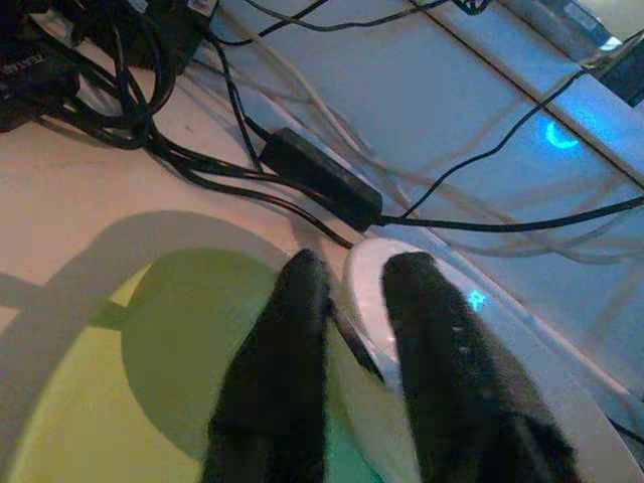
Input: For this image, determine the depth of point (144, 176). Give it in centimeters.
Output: 26.1 cm
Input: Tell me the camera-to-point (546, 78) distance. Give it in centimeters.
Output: 35.4 cm
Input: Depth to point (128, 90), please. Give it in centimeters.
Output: 27.9 cm
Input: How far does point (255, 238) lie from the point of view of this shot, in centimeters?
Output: 29.0 cm
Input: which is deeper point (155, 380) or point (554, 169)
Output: point (554, 169)
